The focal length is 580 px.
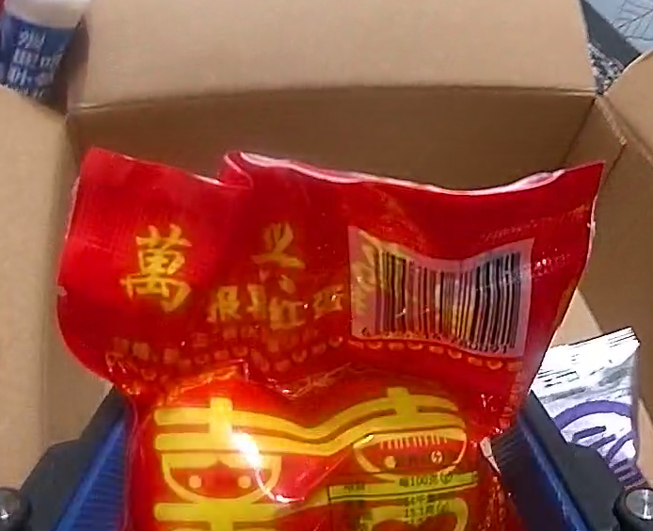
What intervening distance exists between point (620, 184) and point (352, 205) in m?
0.210

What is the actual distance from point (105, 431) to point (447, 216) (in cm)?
6.5

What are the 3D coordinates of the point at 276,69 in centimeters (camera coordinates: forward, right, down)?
(20.5, -1.9, -7.2)

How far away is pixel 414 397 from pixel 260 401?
0.025 meters

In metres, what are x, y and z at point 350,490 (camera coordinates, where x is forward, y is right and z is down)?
(0.084, 0.004, 0.035)

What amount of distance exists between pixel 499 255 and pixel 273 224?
34 mm

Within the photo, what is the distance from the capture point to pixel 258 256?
87 mm

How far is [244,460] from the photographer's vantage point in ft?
0.270

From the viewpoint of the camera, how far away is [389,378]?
0.092 meters

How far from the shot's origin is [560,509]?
0.078 metres

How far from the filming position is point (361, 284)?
0.282ft

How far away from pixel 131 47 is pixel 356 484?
17.1 cm

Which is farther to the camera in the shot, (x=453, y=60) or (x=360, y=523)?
(x=453, y=60)

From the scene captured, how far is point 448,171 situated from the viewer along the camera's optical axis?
0.859ft

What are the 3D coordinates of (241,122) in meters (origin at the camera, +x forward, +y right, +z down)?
(0.211, -0.032, -0.053)

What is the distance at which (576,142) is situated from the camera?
26.5 centimetres

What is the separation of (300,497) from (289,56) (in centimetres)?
16.8

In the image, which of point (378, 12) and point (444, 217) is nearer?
point (444, 217)

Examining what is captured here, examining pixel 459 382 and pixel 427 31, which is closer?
pixel 459 382

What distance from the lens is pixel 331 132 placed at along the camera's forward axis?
0.742 feet

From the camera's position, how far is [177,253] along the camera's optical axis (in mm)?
86
